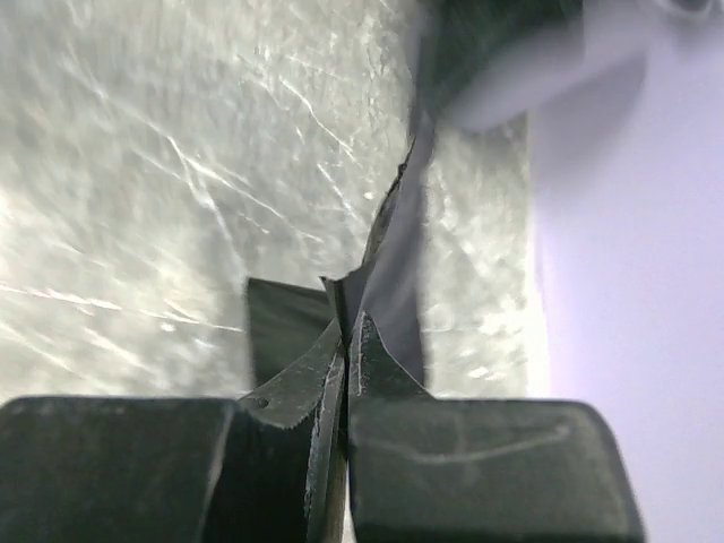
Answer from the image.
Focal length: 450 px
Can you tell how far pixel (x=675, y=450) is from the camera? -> ~47 centimeters.
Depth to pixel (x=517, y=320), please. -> ~61 centimeters.
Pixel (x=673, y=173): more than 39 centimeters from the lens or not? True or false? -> True.
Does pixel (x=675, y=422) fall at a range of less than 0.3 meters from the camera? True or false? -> False.
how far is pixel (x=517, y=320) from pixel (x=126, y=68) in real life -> ~54 centimeters.
